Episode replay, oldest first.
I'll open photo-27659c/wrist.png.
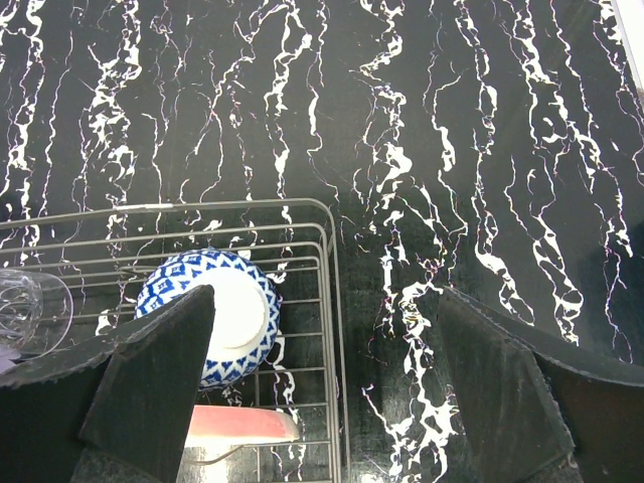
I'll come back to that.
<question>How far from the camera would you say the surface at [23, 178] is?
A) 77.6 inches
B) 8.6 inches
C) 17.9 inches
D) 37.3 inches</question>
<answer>C</answer>
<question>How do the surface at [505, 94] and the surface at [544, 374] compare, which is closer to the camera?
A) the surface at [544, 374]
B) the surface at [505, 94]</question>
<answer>A</answer>
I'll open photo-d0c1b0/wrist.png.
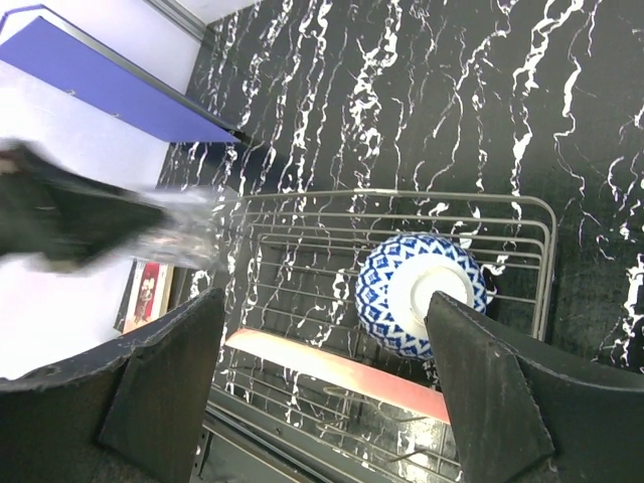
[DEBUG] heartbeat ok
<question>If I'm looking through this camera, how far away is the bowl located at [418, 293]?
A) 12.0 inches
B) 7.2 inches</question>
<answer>A</answer>
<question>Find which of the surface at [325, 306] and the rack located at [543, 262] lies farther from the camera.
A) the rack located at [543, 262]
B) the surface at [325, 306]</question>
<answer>B</answer>
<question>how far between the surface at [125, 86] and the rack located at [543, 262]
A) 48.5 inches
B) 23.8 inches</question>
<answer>B</answer>
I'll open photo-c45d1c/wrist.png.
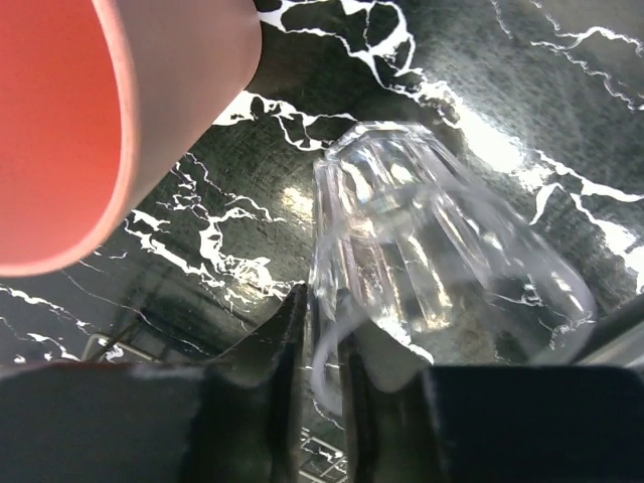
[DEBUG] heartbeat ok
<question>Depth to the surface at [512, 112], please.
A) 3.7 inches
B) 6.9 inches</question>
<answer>B</answer>
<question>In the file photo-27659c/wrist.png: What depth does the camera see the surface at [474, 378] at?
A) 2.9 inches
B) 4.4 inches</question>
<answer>B</answer>
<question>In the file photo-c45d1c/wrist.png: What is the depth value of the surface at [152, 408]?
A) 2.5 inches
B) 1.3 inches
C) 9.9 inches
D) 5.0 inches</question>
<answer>B</answer>
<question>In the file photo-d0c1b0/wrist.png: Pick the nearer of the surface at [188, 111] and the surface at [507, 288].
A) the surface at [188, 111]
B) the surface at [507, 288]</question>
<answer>B</answer>
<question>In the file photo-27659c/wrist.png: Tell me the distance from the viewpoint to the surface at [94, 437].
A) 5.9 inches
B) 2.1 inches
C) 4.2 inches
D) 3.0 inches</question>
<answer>D</answer>
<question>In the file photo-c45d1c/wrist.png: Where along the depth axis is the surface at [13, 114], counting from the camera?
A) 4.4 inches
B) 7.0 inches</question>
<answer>A</answer>
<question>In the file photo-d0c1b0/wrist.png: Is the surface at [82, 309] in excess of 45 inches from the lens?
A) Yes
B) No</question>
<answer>B</answer>
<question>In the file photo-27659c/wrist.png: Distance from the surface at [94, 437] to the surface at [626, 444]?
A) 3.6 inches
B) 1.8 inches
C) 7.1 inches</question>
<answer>A</answer>
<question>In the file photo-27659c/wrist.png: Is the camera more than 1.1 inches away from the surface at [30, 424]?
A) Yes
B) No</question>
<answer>A</answer>
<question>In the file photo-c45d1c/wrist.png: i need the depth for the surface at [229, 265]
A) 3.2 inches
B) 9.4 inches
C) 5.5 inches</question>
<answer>B</answer>
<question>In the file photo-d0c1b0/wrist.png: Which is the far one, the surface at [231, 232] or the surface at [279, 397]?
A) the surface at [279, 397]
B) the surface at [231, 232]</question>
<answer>B</answer>
